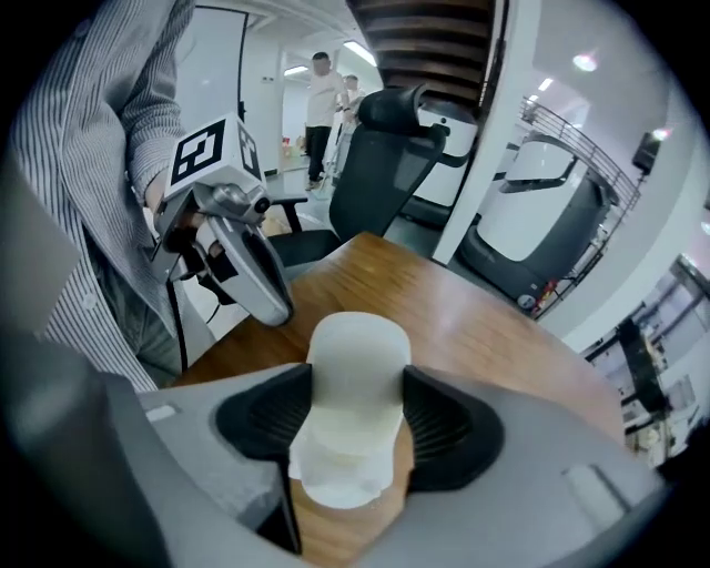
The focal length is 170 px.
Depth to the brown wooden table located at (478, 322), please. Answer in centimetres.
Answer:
It's 23.7 centimetres away.
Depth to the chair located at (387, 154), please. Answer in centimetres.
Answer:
It's 49.1 centimetres away.
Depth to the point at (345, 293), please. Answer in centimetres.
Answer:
It's 24.6 centimetres away.
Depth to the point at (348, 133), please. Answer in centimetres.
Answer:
It's 139.2 centimetres away.
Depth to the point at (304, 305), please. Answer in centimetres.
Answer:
It's 22.2 centimetres away.
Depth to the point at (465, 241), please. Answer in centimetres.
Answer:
It's 109.0 centimetres away.
